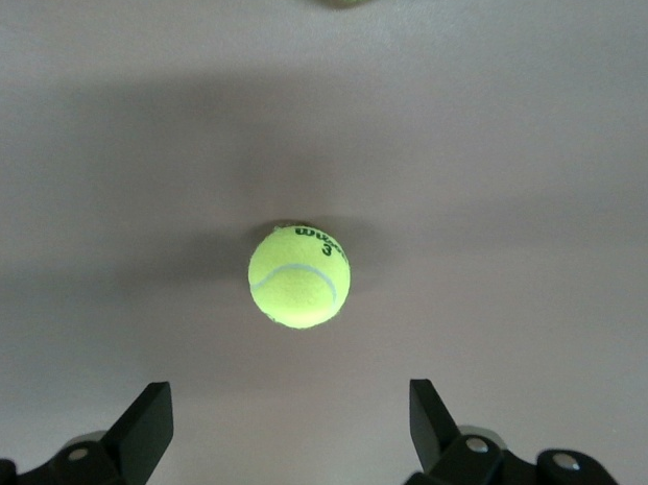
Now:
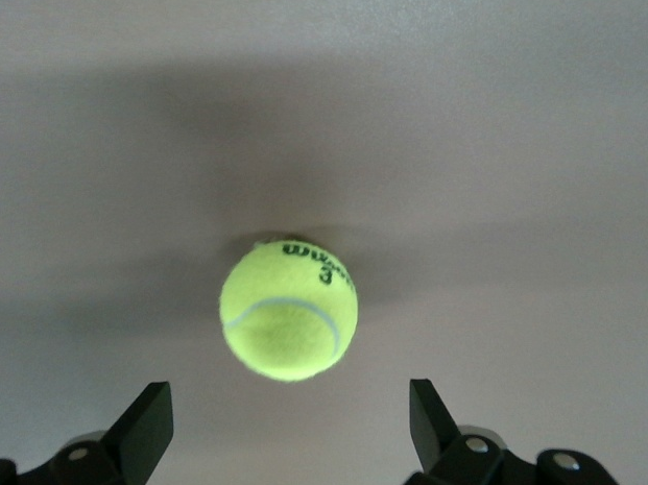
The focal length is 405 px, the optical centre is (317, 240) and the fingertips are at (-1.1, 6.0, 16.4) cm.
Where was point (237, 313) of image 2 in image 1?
[262, 276]
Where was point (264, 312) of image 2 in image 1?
[282, 274]
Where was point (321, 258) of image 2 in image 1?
[323, 237]
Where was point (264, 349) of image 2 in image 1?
[281, 302]
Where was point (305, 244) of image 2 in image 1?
[311, 228]
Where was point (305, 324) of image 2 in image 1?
[311, 283]
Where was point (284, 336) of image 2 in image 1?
[296, 292]
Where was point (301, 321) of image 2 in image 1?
[309, 281]
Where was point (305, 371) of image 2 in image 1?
[311, 320]
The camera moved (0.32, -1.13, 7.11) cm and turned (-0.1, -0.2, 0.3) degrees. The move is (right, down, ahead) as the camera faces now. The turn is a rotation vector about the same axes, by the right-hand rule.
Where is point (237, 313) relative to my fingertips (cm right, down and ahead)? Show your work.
In image 1: (262, 276)
Lens distortion: small
Corrected for the turn = (262, 276) rotated by (0.1, 0.2, -0.3) degrees = (264, 276)
Parallax in y = 276 - 313 = -37 px
Pixels from centre = 276 - 240 = 36 px
Depth = (focal length * move down - pixels from centre * move ahead) / parallax = (405 * (-1.13) - 36 * 7.11) / (-37) = (-457.65 - 255.96) / (-37) = -713.61 / (-37) = 19.3 cm
Right of the camera = (x - centre x) * depth / focal length = (237 - 317) * 19.3 / 405 = -3.8 cm
Down from the camera = (y - centre y) * depth / focal length = (313 - 240) * 19.3 / 405 = 3.5 cm
From the fingertips = (right, down, depth) - fingertips = (-3.8, 3.5, 19.3) - (-1.1, 6.0, 16.4) = (-2.7, -2.5, 2.9) cm
Between the fingers? no
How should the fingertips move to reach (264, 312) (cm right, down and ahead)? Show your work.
In image 1: (282, 274)
Lens distortion: small
Corrected for the turn = (282, 274) rotated by (0.1, 0.2, -0.3) degrees = (284, 273)
Parallax in y = 273 - 312 = -39 px
Pixels from centre = 273 - 240 = 33 px
Depth = (focal length * move down - pixels from centre * move ahead) / parallax = (405 * (-1.13) - 33 * 7.11) / (-39) = (-457.65 - 234.63) / (-39) = -692.28 / (-39) = 17.8 cm
Right of the camera = (x - centre x) * depth / focal length = (264 - 317) * 17.8 / 405 = -2.3 cm
Down from the camera = (y - centre y) * depth / focal length = (312 - 240) * 17.8 / 405 = 3.2 cm
From the fingertips = (right, down, depth) - fingertips = (-2.3, 3.2, 17.8) - (-1.1, 6.0, 16.4) = (-1.2, -2.8, 1.4) cm
Between the fingers? no
